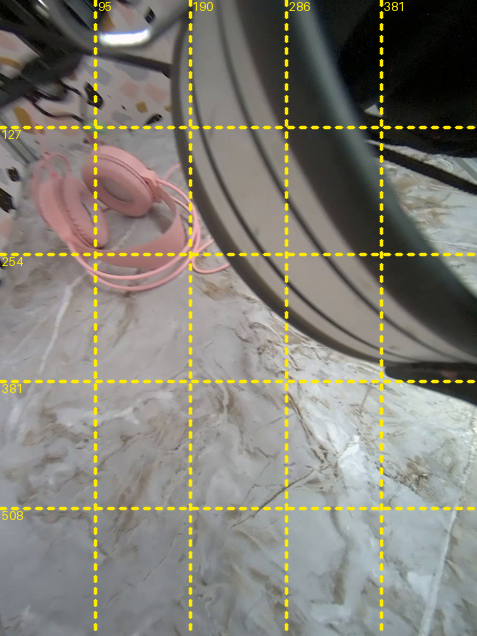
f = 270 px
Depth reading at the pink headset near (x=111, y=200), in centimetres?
Approximately 48.0 centimetres.
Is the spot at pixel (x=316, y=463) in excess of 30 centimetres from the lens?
No.
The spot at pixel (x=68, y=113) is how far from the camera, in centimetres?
Looks like 68.2 centimetres.
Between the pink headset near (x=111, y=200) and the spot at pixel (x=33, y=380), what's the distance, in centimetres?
That's roughly 30.7 centimetres.
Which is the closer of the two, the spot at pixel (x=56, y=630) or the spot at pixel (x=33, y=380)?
The spot at pixel (x=56, y=630) is nearer.
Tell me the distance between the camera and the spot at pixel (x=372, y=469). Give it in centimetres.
Roughly 23.6 centimetres.
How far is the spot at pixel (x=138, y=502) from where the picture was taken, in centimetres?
26.1 centimetres from the camera.
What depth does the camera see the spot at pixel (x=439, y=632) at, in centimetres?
The camera is 17.1 centimetres from the spot at pixel (x=439, y=632).
